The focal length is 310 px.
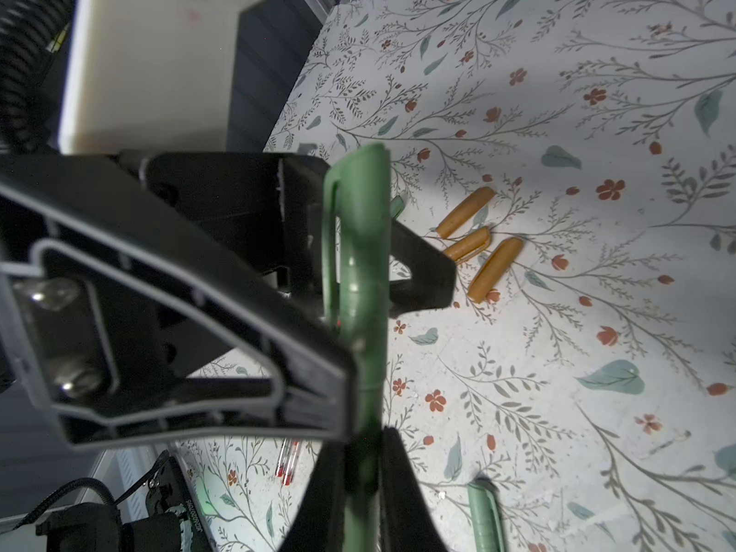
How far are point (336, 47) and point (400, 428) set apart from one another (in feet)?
1.739

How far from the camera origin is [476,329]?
0.839 feet

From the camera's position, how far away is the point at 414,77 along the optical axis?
0.379 meters

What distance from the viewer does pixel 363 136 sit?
1.324 ft

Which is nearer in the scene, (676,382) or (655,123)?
(676,382)

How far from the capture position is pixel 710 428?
171 millimetres

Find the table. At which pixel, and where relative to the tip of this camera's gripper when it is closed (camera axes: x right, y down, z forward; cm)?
(657, 382), offset (17.4, 1.0, 9.1)

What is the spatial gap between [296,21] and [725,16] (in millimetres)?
570

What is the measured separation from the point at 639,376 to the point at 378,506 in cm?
19.9

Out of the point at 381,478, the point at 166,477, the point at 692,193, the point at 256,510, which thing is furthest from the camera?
the point at 166,477

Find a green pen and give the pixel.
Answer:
(366,406)

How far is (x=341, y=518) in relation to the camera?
0.064 meters

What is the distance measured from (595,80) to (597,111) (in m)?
0.029

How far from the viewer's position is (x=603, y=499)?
187 mm

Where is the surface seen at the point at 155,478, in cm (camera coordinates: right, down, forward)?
(-29.7, 26.4, 43.5)

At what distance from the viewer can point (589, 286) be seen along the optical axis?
0.720ft

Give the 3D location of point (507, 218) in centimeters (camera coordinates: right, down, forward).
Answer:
(12.0, -4.6, 26.6)

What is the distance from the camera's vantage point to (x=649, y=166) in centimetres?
21.8

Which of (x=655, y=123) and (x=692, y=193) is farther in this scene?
(x=655, y=123)
